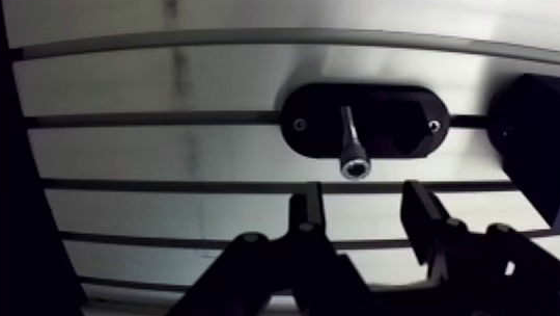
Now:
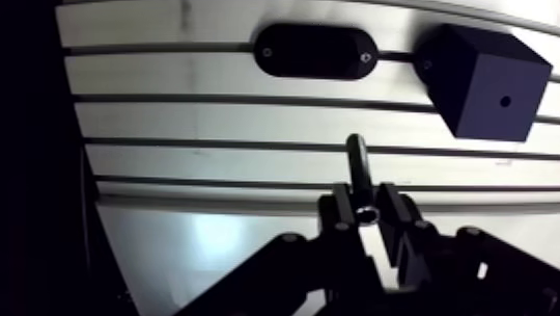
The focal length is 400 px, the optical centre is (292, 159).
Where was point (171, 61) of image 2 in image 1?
[165, 138]
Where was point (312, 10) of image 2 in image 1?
[360, 63]
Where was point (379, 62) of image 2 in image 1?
[449, 132]
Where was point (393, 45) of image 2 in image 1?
[464, 106]
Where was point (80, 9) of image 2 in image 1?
[44, 66]
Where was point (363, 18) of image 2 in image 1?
[426, 71]
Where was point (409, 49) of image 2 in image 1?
[482, 110]
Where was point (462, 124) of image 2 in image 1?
out of view
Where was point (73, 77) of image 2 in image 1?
[40, 156]
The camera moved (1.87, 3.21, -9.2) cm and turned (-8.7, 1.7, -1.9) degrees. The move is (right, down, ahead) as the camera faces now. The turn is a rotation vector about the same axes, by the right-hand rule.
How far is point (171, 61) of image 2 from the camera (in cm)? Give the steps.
In image 1: (165, 138)
Lens distortion: too large to triangulate
Depth ≈ 33.1 cm
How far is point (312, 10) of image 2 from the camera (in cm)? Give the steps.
In image 1: (360, 63)
Lens distortion: too large to triangulate
Depth ≈ 30.9 cm
